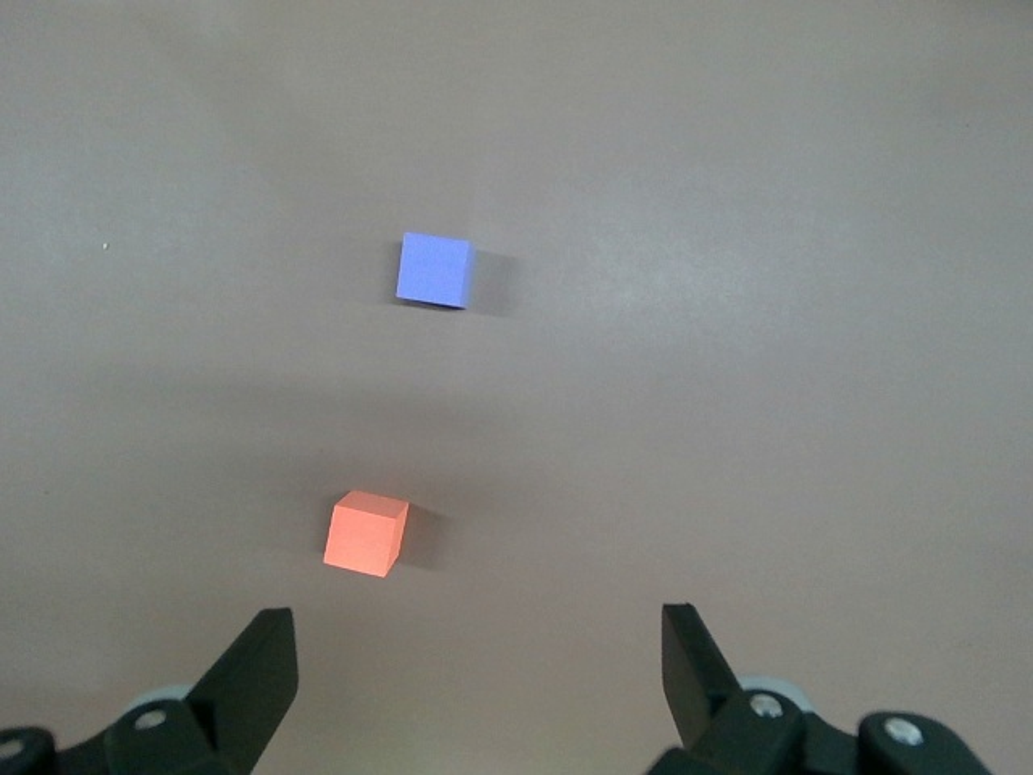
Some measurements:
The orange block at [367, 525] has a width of 6.8 cm.
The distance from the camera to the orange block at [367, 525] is 59.9 cm.
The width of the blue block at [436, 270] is 6.4 cm.
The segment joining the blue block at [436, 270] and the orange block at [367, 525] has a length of 25.1 cm.
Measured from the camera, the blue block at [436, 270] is 56.7 cm away.
